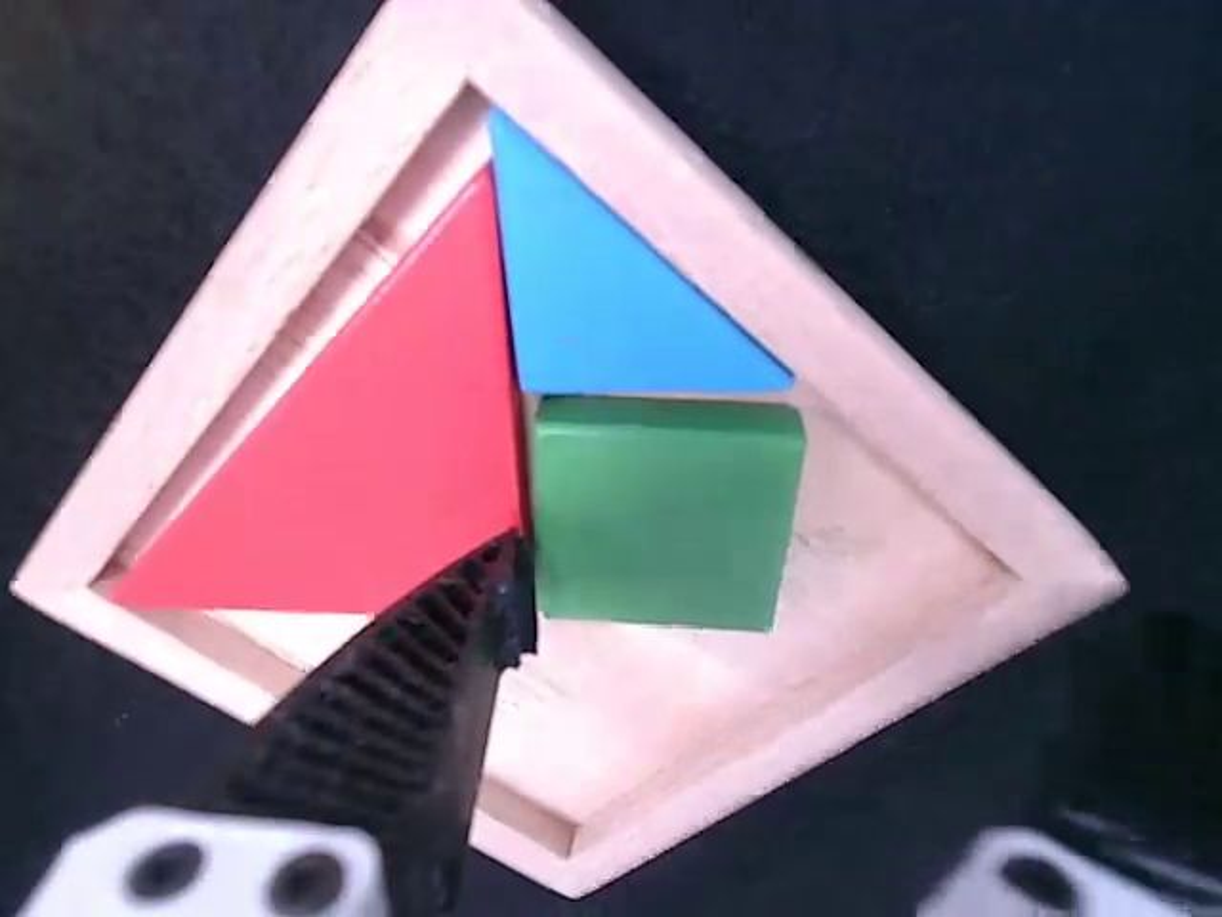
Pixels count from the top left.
Question: Which direction, right or left, gets the green block at (663, 497) over to the red triangle?
Answer: left

Question: Does the green block at (663, 497) have a width above 7 centimeters? Write 1 for yes and 0 for no.
Answer: 0

